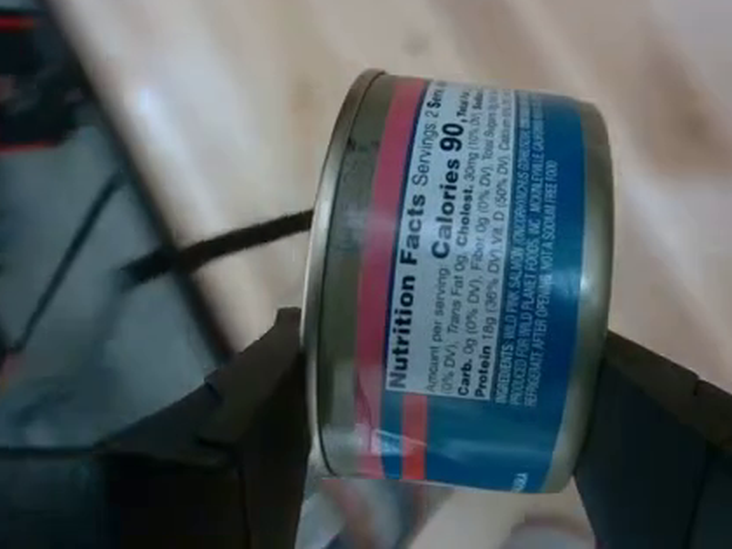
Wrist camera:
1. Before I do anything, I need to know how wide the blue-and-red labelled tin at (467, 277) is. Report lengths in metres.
0.043 metres.
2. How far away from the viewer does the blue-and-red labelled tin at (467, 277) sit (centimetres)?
8.0 centimetres.
